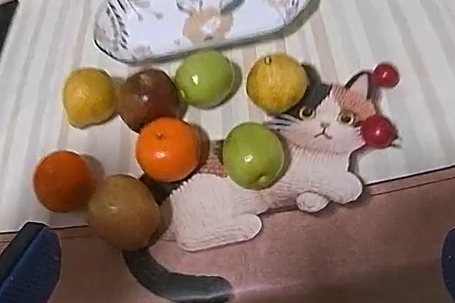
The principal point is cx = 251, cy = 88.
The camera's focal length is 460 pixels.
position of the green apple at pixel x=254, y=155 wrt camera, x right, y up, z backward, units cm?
[0.4, -5.3, -39.8]
